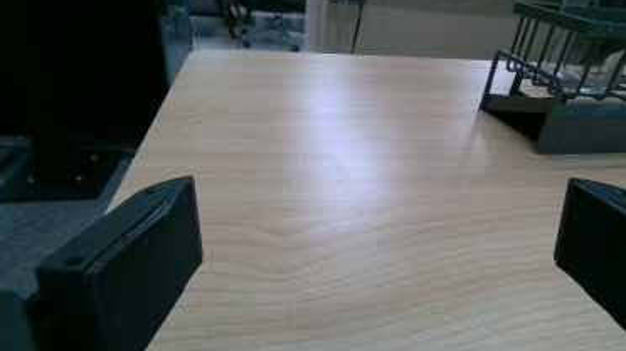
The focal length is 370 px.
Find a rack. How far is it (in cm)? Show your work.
Position in the image: (591, 104)
Edges: (589, 9), (589, 151)
Apparent span = 151 − 9 = 142 px
True span ≈ 11.2 cm
Distance = focal length × true span / apparent span = 370 × 11.2 / 142 = 29.2 cm
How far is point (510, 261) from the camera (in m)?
0.189
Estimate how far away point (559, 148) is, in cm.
29.7
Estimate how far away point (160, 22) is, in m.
1.165
